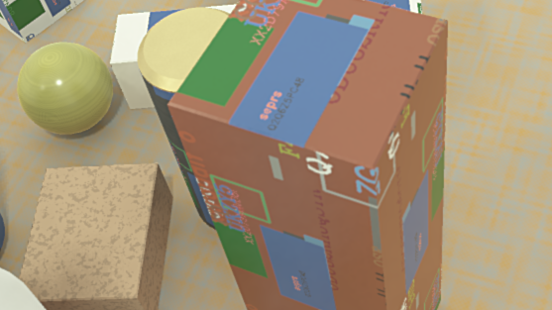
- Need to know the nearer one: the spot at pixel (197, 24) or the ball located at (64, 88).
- The spot at pixel (197, 24).
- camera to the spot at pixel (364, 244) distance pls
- Approx. 290 millimetres.
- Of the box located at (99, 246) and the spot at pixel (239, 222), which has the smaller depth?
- The spot at pixel (239, 222).
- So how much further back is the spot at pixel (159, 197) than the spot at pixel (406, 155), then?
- Approx. 199 millimetres.
